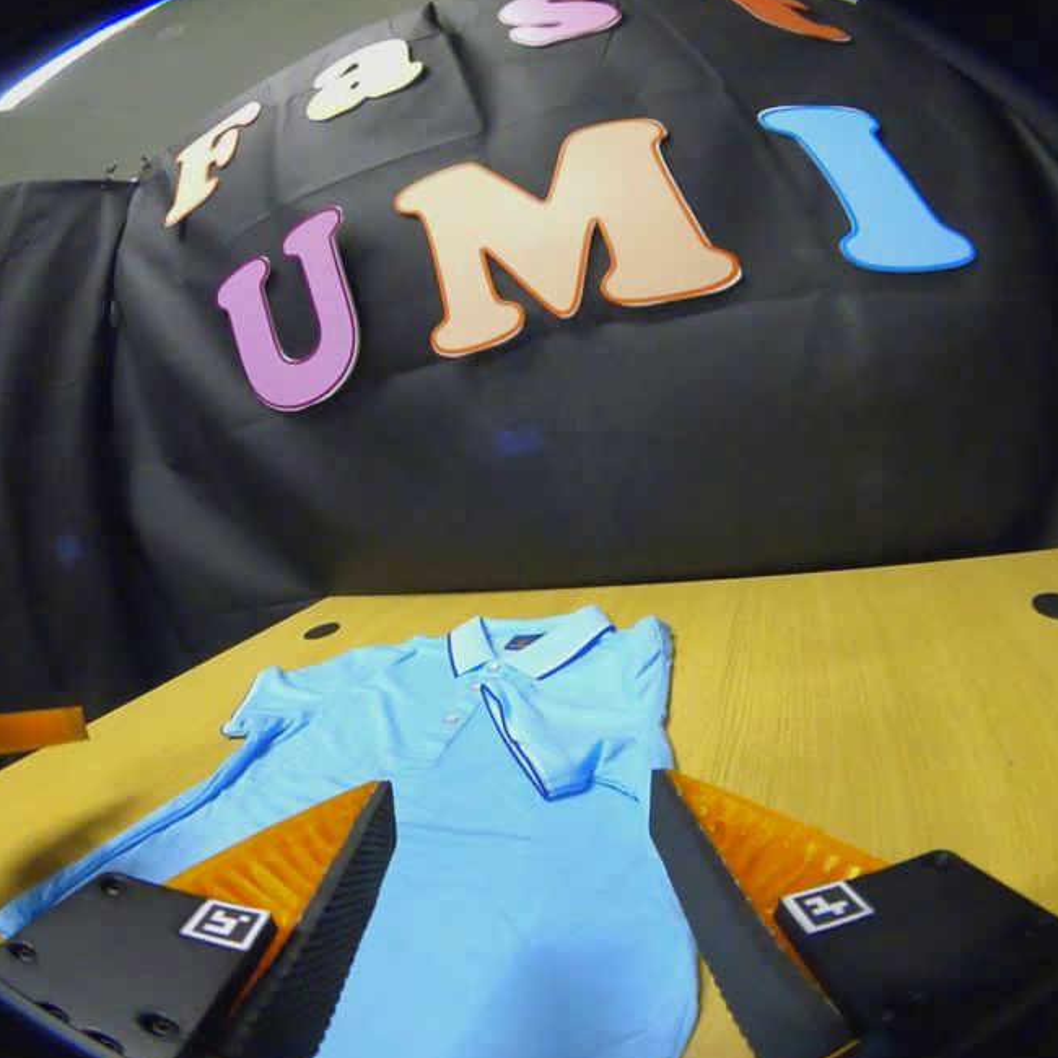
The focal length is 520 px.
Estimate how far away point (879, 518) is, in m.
0.46
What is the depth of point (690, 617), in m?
0.48
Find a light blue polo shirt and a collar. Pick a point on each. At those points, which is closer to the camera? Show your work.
Light blue polo shirt: at (528, 876), depth: about 23.0 cm
Collar: at (563, 632), depth: about 49.5 cm
Depths: 23.0 < 49.5
Closer: light blue polo shirt
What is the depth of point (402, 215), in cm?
52.0
